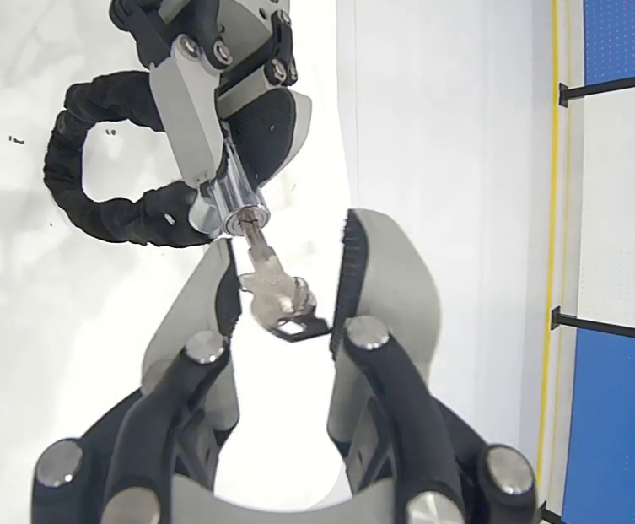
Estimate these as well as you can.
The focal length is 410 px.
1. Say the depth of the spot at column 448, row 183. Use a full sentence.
The depth of the spot at column 448, row 183 is 73.8 inches.
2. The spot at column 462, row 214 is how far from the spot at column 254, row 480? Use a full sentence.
Taking depth into account, the spot at column 254, row 480 and the spot at column 462, row 214 are 67.4 inches apart.
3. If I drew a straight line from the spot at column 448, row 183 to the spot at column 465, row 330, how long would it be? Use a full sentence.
The direct distance between the spot at column 448, row 183 and the spot at column 465, row 330 works out to 29.5 inches.
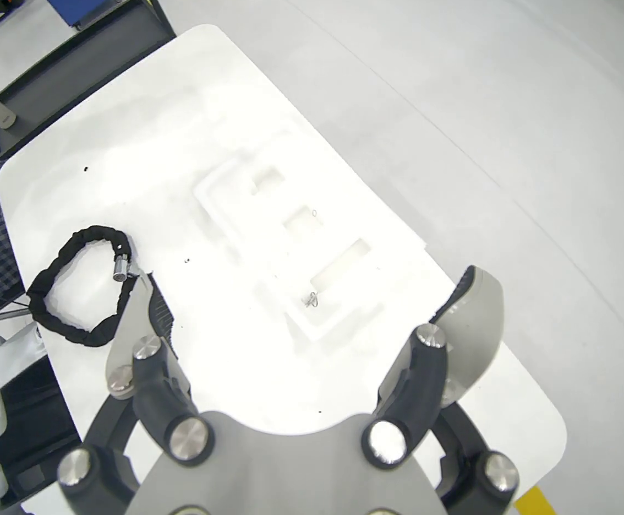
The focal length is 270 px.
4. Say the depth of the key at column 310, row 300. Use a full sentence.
The depth of the key at column 310, row 300 is 14.1 inches.
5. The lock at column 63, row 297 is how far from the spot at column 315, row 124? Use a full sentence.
Taking depth into account, the spot at column 315, row 124 and the lock at column 63, row 297 are 44.9 inches apart.
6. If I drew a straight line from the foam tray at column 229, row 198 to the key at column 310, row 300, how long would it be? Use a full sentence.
The direct distance between the foam tray at column 229, row 198 and the key at column 310, row 300 works out to 8.0 inches.
